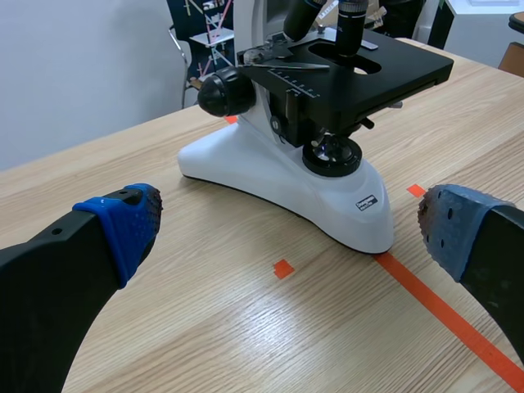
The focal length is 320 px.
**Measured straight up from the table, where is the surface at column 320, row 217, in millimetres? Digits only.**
33

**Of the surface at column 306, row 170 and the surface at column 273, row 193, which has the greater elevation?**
surface at column 306, row 170

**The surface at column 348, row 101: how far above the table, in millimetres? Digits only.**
186

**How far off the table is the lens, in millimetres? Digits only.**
301

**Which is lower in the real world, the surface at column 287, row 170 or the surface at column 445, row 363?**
surface at column 445, row 363

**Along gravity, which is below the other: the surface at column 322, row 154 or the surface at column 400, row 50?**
surface at column 322, row 154

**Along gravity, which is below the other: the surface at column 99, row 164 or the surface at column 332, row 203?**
surface at column 99, row 164

